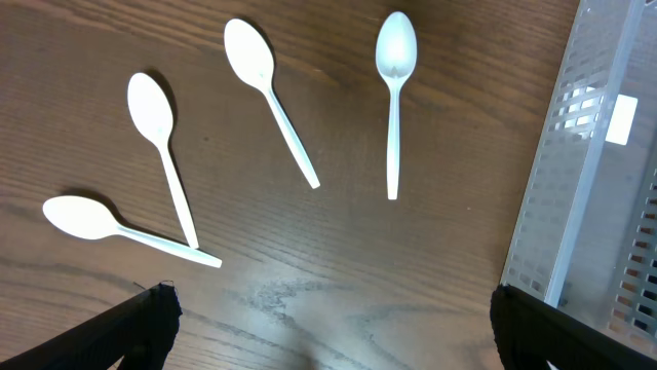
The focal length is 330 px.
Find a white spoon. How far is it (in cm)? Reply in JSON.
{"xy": [76, 214], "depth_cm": 31.0}
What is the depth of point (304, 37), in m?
0.31
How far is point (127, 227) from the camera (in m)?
0.32
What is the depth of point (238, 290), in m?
0.32
